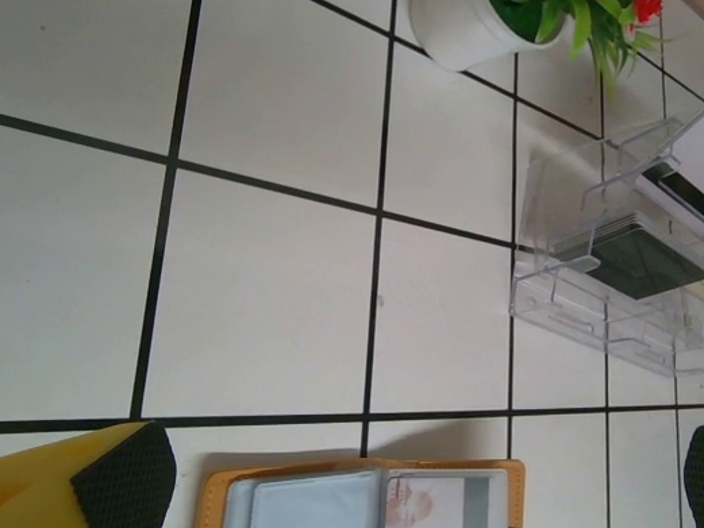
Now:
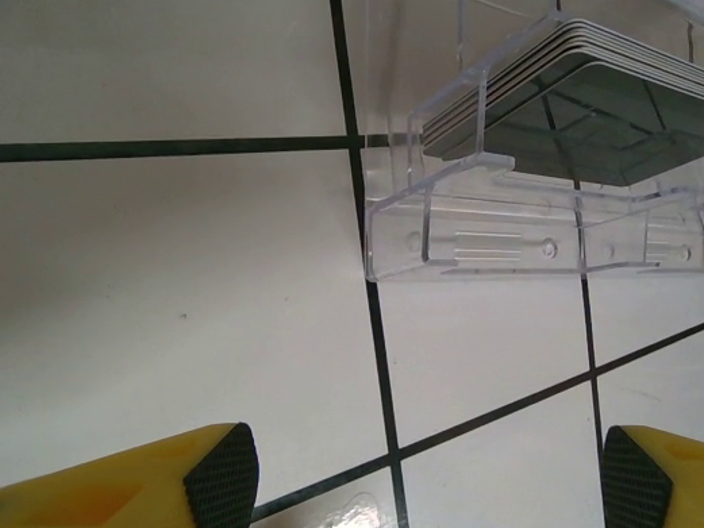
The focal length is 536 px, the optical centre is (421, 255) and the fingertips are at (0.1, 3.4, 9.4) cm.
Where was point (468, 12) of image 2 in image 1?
[587, 199]
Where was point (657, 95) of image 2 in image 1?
[661, 249]
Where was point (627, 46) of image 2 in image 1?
[653, 225]
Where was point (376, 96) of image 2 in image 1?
[524, 228]
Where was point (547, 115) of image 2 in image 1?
[614, 247]
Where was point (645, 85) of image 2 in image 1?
[657, 243]
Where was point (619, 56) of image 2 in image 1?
[650, 228]
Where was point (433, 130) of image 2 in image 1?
[562, 245]
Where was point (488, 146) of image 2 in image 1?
[592, 253]
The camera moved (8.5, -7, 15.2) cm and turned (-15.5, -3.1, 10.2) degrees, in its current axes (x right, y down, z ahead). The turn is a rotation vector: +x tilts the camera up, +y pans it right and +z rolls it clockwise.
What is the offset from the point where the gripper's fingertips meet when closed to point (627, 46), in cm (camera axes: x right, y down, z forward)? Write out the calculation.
Match in image 1: (653, 225)
Lens distortion: small
Without the rotation = (653, 225) rotated by (15.5, 3.1, -10.2) degrees = (682, 23)
Disparity in x = 682 − 627 = 55 px
Pixels from centre = 682 − 421 = 261 px
Depth = (focal length × move right − pixels from centre × move ahead) ÷ disparity = (536 × 8.5 − 261 × 15.2) ÷ 55 = (4556 − 3967.2) ÷ 55 = 588.8 ÷ 55 = 10.7 cm
Right of the camera = (x − centre x) × depth ÷ focal length = (627 − 421) × 10.7 ÷ 536 = 4.1 cm
Down from the camera = (y − centre y) × depth ÷ focal length = (46 − 255) × 10.7 ÷ 536 = -4.2 cm
From the fingertips = (right, down, depth) − fingertips = (4.1, -4.2, 10.7) − (0.1, 3.4, 9.4) = (4.0, -7.6, 1.3) cm
Would the fingertips close on that exact spot? no
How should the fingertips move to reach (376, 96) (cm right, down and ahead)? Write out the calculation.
Match in image 1: (524, 228)
Lens distortion: small
Without the rotation = (524, 228) rotated by (15.5, 3.1, -10.2) degrees = (541, 54)
Disparity in x = 541 − 376 = 165 px
Pixels from centre = 541 − 421 = 120 px
Depth = (focal length × move right − pixels from centre × move ahead) ÷ disparity = (536 × 8.5 − 120 × 15.2) ÷ 165 = (4556 − 1824) ÷ 165 = 2732 ÷ 165 = 16.6 cm
Right of the camera = (x − centre x) × depth ÷ focal length = (376 − 421) × 16.6 ÷ 536 = -1.4 cm
Down from the camera = (y − centre y) × depth ÷ focal length = (96 − 255) × 16.6 ÷ 536 = -4.9 cm
From the fingertips = (right, down, depth) − fingertips = (-1.4, -4.9, 16.6) − (0.1, 3.4, 9.4) = (-1.5, -8.3, 7.2) cm
Would the fingertips close on that exact spot? no
